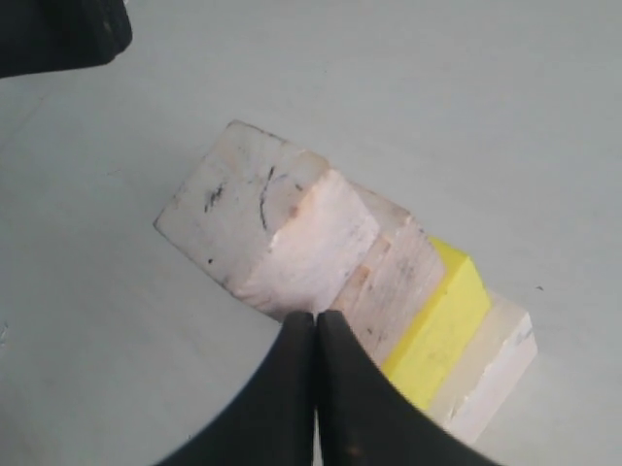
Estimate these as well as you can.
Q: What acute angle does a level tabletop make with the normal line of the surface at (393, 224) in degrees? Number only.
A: 48
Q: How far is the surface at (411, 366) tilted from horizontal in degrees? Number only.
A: 89
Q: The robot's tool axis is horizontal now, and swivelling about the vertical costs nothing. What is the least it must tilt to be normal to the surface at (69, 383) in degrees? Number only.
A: 90
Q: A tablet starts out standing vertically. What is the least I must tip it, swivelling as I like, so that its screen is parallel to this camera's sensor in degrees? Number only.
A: 53
